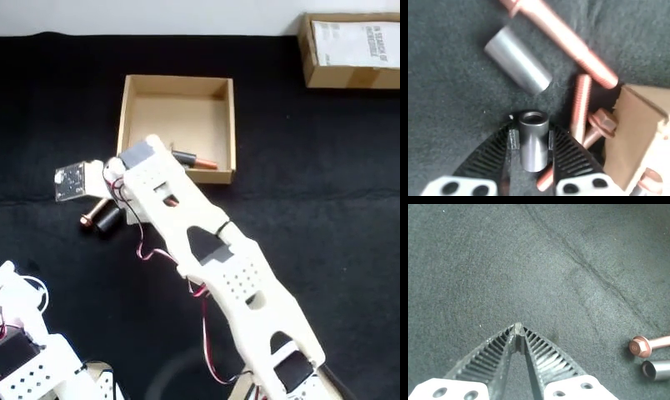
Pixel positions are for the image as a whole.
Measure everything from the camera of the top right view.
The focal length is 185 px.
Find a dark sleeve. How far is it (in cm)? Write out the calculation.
Pixel: (532, 151)
Edges: (534, 111), (534, 172)
Size in the image = 172 - 111 = 61 px
Real size ~ 4.0 cm
Distance = focal length * real size / size in the image = 185 * 4.0 / 61 = 12.1 cm
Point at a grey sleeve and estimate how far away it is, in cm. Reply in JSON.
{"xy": [517, 65], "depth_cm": 10.3}
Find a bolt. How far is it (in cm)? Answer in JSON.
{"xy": [563, 38], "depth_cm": 10.9}
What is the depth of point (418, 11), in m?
0.099
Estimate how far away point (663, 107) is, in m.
0.098
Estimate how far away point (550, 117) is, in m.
0.136
